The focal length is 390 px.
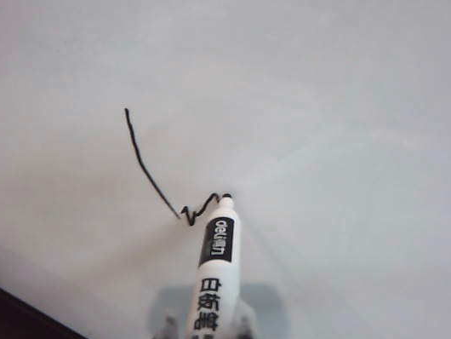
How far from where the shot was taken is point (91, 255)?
0.27m

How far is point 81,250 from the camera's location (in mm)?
267

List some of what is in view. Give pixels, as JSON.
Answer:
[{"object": "pen", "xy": [212, 289]}]

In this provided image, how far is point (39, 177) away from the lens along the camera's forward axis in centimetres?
28.0

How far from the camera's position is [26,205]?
11.00 inches

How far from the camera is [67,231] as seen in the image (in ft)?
0.89
